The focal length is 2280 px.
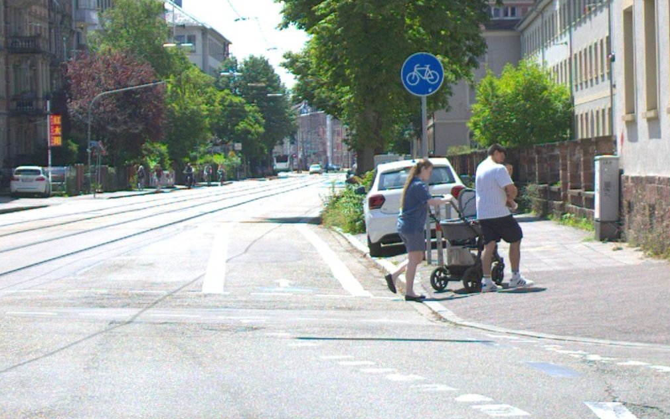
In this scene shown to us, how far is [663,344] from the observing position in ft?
64.0

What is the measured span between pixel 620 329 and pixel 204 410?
25.6ft

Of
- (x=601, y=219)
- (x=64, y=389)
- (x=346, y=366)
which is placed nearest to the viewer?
(x=64, y=389)

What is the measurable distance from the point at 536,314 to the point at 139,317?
3.98 metres

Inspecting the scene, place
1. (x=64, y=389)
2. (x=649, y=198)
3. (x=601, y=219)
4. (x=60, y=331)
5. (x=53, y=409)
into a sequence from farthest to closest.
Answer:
(x=601, y=219) > (x=649, y=198) > (x=60, y=331) > (x=64, y=389) > (x=53, y=409)

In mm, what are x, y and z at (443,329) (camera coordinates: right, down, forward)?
(1004, 1108, 21138)

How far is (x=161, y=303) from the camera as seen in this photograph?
79.2 feet

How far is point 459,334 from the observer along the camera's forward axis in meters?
20.5

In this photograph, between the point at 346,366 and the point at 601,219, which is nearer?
the point at 346,366

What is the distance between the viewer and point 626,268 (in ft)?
90.7

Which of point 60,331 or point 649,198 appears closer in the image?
point 60,331

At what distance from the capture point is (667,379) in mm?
15742

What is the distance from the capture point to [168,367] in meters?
16.7

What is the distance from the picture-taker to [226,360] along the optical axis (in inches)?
680

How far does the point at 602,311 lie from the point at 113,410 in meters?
9.74

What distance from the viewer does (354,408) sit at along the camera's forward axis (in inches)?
548

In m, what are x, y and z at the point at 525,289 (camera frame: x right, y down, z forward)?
(2.19, 0.91, 26.12)

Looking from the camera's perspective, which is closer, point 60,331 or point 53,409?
point 53,409

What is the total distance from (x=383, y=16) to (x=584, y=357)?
116 ft

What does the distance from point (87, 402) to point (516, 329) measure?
25.4 feet

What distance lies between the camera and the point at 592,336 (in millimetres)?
20296

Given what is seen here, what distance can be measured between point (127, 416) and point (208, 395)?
3.85 feet

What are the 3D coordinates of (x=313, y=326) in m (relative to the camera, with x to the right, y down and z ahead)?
(-0.20, 1.08, 21.24)
